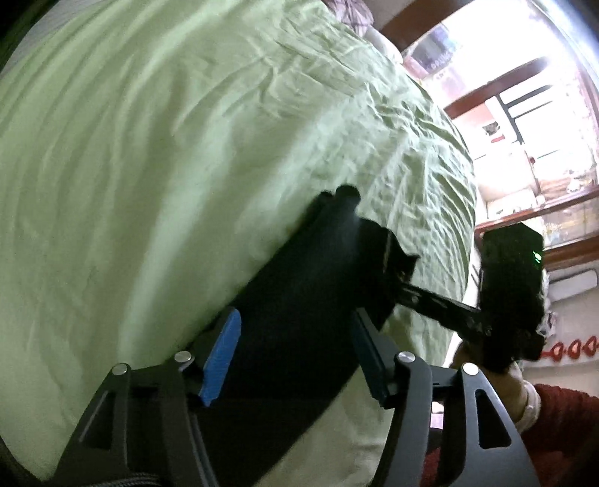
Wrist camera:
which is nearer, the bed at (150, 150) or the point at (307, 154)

The bed at (150, 150), I think.

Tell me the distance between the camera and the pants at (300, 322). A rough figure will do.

Somewhere near 18cm.

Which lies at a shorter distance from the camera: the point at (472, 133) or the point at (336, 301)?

Should be the point at (336, 301).

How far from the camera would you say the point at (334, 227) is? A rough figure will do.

Depth: 19cm.

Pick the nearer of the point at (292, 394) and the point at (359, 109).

The point at (292, 394), by the look of it.

